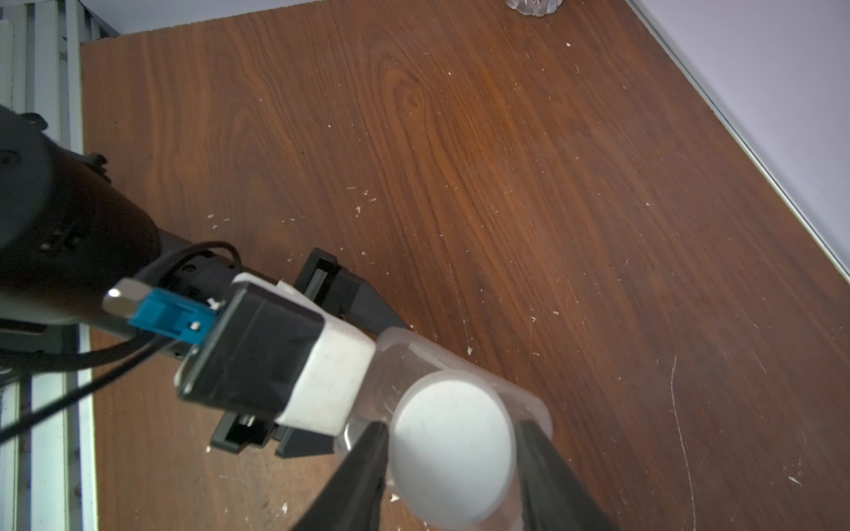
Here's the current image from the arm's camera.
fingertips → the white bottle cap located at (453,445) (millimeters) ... 7
